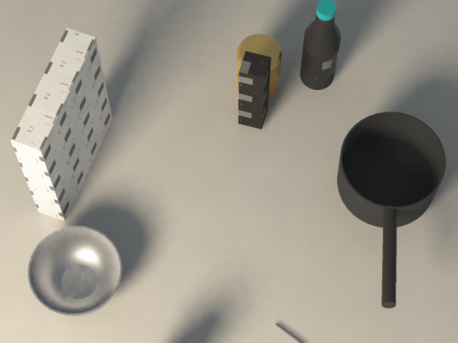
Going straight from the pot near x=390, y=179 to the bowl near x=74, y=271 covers 0.5 meters.
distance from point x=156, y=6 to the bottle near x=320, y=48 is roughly 0.4 meters
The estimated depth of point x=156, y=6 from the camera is 2.2 meters.
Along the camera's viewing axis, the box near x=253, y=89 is 2.0 meters out.
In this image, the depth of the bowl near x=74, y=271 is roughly 2.0 meters.
